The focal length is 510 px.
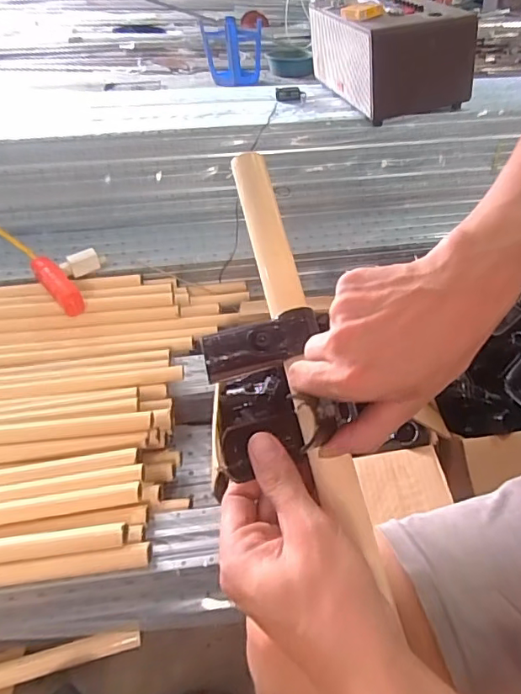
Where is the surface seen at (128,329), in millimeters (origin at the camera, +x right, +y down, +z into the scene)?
(-254, -55, 1114)

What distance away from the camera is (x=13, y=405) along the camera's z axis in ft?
3.154

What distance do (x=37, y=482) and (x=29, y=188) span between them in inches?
26.94

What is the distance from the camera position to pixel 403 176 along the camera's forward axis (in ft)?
3.976

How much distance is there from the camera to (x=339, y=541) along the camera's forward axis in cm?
28.7

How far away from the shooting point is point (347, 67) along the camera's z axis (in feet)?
3.696

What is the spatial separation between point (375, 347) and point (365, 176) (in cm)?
105.6

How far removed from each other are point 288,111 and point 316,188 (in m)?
0.200

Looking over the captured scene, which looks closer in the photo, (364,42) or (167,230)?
(364,42)

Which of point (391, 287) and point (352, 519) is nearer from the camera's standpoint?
point (391, 287)

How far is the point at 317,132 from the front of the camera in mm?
1115

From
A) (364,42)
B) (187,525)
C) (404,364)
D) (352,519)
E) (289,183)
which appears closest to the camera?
(404,364)

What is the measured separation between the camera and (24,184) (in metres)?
1.194

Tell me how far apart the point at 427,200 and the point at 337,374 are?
111.6 cm

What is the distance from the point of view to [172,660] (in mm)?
869

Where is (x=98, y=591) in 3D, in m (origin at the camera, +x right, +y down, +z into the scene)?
(-0.194, 0.299, 0.794)

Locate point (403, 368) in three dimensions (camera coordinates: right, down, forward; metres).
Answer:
(0.080, 0.009, 0.276)

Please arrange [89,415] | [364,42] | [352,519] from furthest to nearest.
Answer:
[364,42] → [89,415] → [352,519]

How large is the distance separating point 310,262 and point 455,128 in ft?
1.664

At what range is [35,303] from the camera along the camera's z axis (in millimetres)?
1154

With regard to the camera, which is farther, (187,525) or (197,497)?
(197,497)

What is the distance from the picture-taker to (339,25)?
1.080m

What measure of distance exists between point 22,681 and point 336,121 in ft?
3.620
